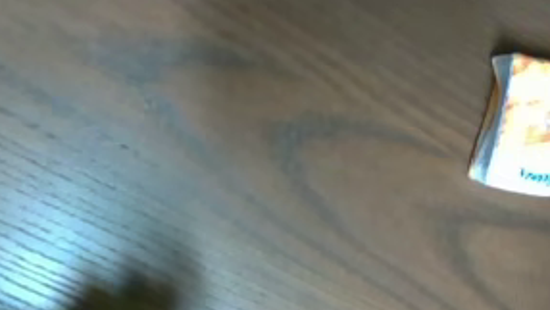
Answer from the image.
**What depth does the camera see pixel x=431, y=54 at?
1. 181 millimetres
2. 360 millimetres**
2. 360 millimetres

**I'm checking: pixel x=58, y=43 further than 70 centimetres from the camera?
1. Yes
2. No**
2. No

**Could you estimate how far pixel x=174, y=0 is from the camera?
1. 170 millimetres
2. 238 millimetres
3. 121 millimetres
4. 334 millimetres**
4. 334 millimetres

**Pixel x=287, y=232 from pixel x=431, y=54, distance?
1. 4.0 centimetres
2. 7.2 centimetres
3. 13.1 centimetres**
3. 13.1 centimetres

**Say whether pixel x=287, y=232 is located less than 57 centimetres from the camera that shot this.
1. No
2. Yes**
2. Yes

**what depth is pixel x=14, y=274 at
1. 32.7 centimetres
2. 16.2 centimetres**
1. 32.7 centimetres

